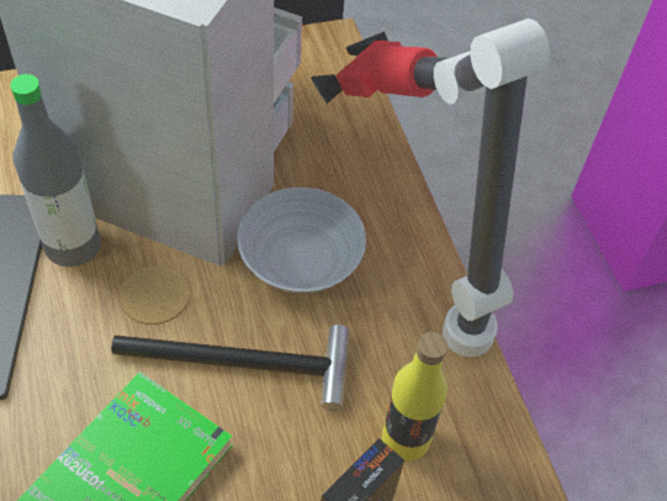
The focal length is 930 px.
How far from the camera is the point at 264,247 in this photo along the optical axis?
1.29 m

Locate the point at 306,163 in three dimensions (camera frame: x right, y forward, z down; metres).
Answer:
(-0.040, 1.392, -0.129)

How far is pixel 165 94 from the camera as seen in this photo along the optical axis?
1.04 m

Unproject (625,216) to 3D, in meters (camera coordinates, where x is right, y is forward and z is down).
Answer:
(0.622, 1.978, -0.072)

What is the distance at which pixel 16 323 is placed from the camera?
119.4cm

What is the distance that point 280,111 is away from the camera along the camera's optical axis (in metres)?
1.34

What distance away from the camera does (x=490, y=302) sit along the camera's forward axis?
1.12m

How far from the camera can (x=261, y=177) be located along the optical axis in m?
1.30

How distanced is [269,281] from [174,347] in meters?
0.15

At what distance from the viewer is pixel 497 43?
34.50 inches

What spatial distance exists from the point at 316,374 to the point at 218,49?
42.3 cm

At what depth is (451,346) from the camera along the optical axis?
3.965ft

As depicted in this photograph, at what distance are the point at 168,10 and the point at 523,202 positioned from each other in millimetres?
1387

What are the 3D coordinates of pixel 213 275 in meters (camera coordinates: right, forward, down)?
(-0.162, 1.267, 0.034)

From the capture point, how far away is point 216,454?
108.9cm
